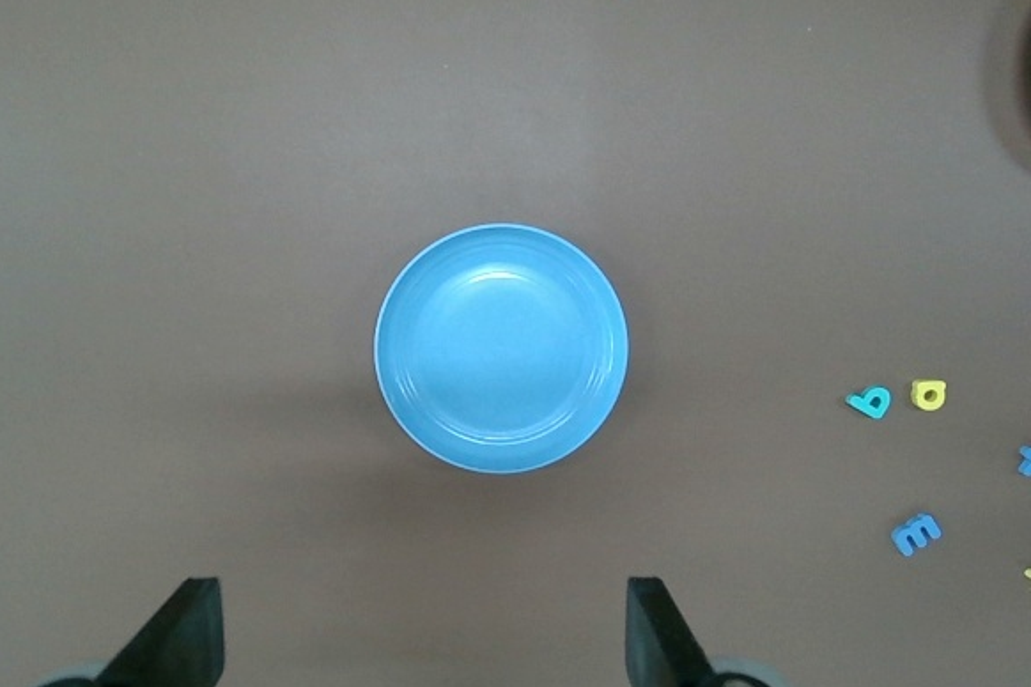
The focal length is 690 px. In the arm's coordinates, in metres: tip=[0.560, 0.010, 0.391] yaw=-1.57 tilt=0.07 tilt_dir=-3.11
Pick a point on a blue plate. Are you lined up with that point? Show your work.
Blue plate: at (500, 347)
Spot straight below the gripper: (455, 334)
Offset right in the picture ≈ 0.035 m
Offset up in the picture ≈ -0.012 m
Picture right, in the arm's axes = (cos(yaw), sin(yaw)) = (cos(-1.57), sin(-1.57)) = (0.001, -1.000)
Picture up, in the arm's axes = (-sin(yaw), cos(yaw)) = (1.000, 0.001)
Move = offset right × picture right + offset up × picture up = 0.035 × (0.001, -1.000) + (-0.012) × (1.000, 0.001) = (-0.012, -0.035) m
Target = tip + move = (0.560, 0.010) + (-0.012, -0.035) = (0.548, -0.025) m
Length of the move = √((-0.012)² + (-0.035)²) = 0.037 m
Lined up (within 0.02 m)? 0.037 ≥ 0.02, so no
